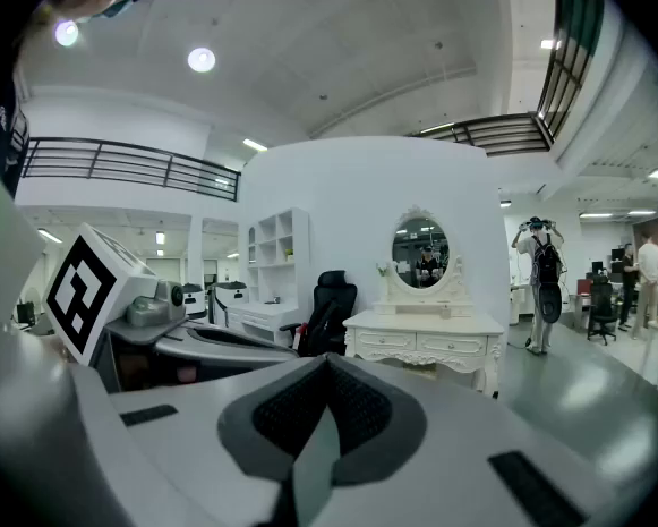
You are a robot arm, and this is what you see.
(1) Guess how far point (272, 121) is from the lens. I need it in feet. Digits only.
Solution: 12.2
(2) distance camera point (190, 263)
I need it in feet. Digits only.
Solution: 8.4
(3) Which is farther out, point (378, 138) or point (198, 175)?
Solution: point (198, 175)
